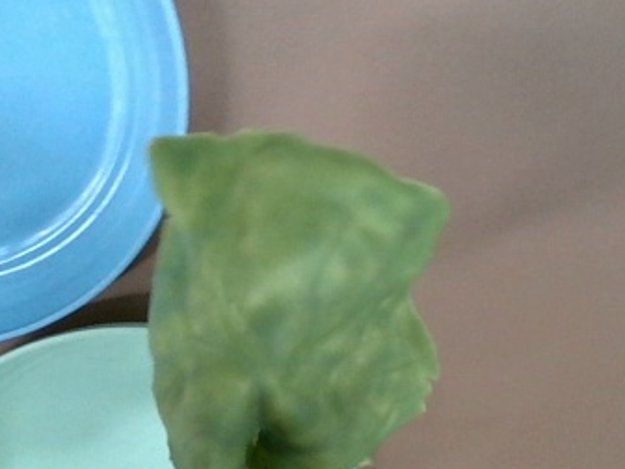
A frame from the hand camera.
how far away is the dark-green lettuce at (287, 330) from the camera in this shot
Measure in cm. Leave out the unit.
11.6
Check which of pixel (341, 428) and pixel (108, 41) is farther from the camera.
pixel (108, 41)
camera to pixel (73, 203) longer than camera to pixel (558, 205)?
No.
